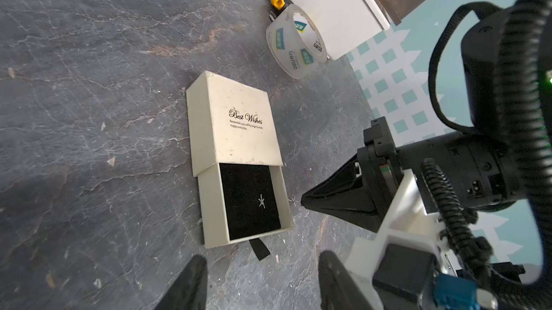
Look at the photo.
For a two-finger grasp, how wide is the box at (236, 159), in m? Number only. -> 0.08
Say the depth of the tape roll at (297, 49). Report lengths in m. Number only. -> 0.36
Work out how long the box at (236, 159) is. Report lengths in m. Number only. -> 0.13
